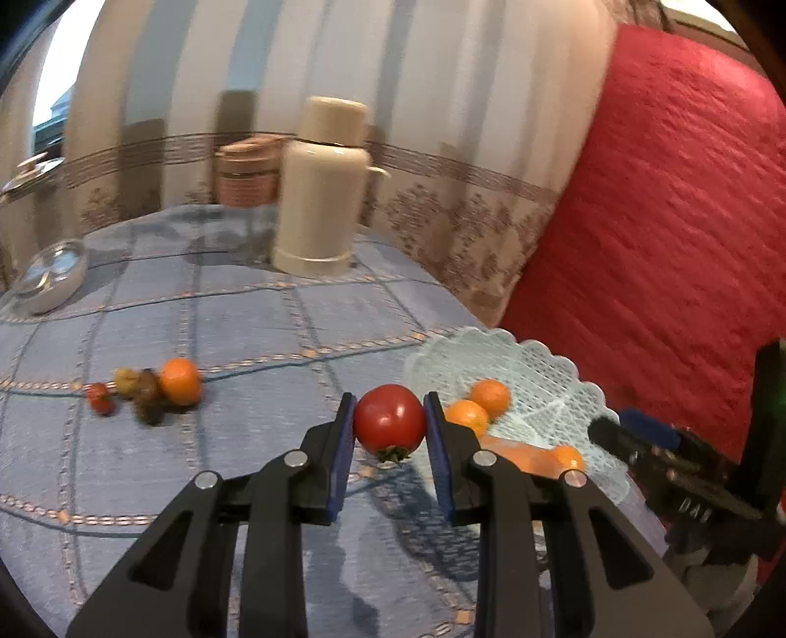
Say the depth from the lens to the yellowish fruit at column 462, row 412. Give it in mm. 224 mm
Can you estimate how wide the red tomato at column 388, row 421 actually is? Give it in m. 0.028 m
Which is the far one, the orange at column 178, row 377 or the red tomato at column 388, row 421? the orange
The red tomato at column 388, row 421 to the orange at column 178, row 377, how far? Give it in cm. 18.1 cm
